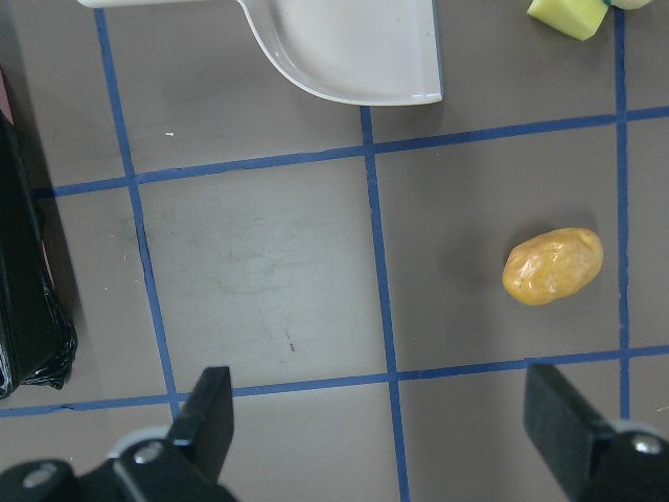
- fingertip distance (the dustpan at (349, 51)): 37 centimeters.
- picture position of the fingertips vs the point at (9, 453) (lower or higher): Higher.
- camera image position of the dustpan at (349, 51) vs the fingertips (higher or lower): Higher.
